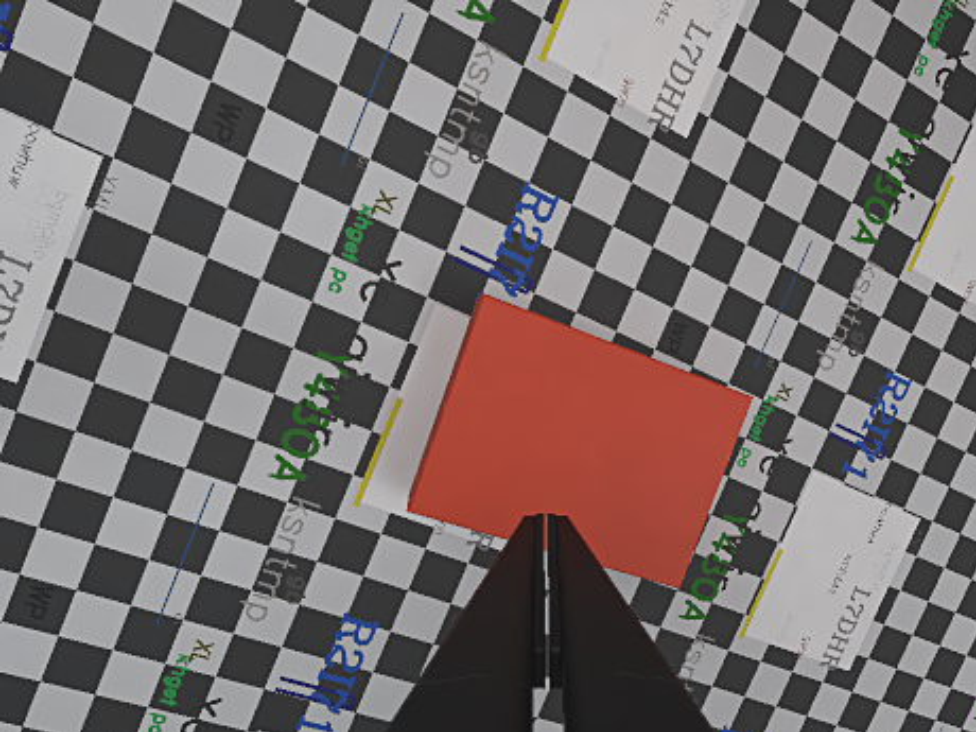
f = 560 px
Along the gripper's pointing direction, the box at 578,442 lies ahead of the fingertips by 6.1 centimetres.
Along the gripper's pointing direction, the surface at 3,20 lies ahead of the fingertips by 7.2 centimetres.
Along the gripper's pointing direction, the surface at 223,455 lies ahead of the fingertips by 6.0 centimetres.
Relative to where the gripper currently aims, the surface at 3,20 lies 15.2 centimetres left and 11.9 centimetres up.
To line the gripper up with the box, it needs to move 1.1 centimetres right.
